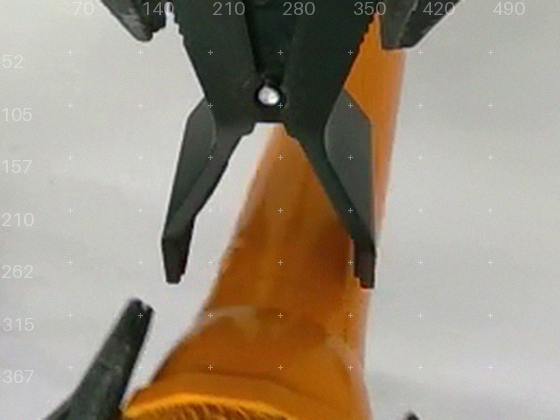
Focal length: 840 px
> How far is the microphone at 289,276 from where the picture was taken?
162 millimeters.
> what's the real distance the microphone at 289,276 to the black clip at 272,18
54 millimeters.
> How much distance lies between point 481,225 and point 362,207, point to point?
399 millimeters.
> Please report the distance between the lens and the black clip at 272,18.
128 millimeters.
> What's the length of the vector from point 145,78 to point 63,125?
67 millimeters.
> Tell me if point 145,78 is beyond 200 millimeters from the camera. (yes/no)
Yes.
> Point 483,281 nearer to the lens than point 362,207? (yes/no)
No.
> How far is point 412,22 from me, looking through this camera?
130 millimeters.
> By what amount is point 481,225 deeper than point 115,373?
394 millimeters.
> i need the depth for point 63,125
526 millimeters.
